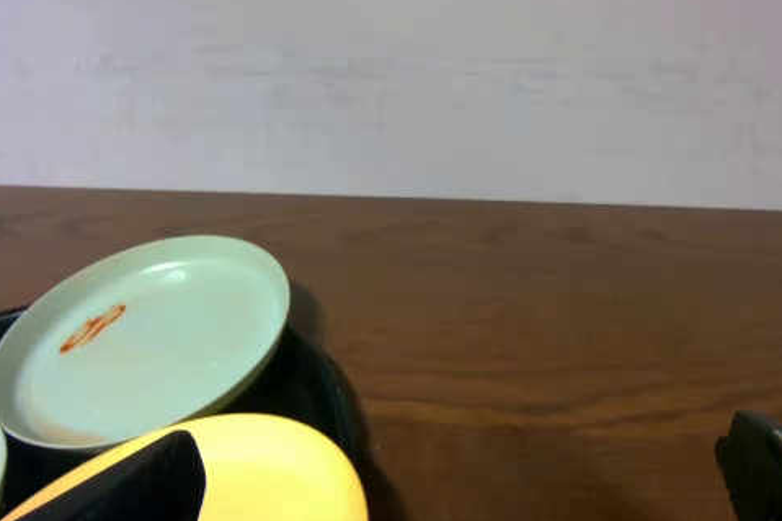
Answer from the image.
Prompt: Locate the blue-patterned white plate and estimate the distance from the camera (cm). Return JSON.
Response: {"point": null, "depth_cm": null}

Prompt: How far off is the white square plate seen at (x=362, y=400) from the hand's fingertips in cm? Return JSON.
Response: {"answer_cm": null}

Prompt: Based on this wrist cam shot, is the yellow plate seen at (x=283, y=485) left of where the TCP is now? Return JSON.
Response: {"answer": true}

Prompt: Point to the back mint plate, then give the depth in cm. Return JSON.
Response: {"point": [142, 332], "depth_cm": 36.2}

